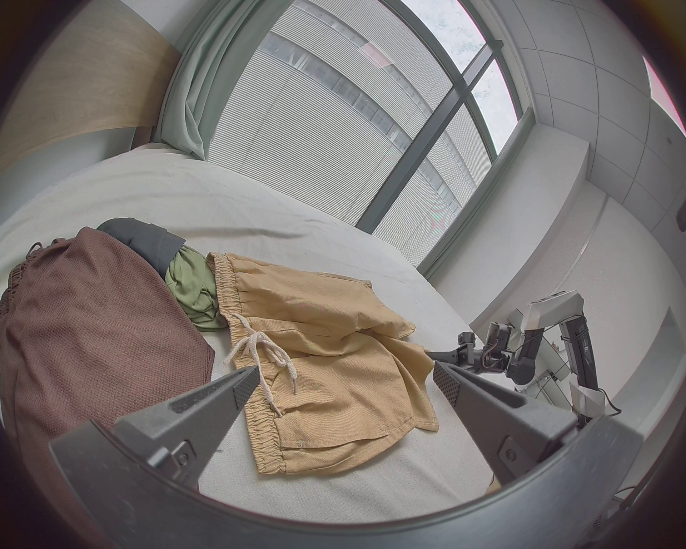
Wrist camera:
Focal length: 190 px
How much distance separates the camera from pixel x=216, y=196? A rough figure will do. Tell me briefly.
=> Somewhere near 49 centimetres.
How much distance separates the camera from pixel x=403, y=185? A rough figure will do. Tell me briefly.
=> Somewhere near 137 centimetres.
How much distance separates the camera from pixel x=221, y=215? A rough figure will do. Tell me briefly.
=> Somewhere near 43 centimetres.
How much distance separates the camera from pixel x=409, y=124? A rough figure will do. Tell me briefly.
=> Somewhere near 112 centimetres.
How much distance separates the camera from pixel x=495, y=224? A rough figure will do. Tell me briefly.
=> Somewhere near 159 centimetres.
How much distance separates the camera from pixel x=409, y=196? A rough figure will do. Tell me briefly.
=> Somewhere near 149 centimetres.
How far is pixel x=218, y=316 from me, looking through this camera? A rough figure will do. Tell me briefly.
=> It's 22 centimetres away.
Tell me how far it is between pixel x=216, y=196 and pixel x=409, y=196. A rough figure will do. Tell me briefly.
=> Best guess: 147 centimetres.
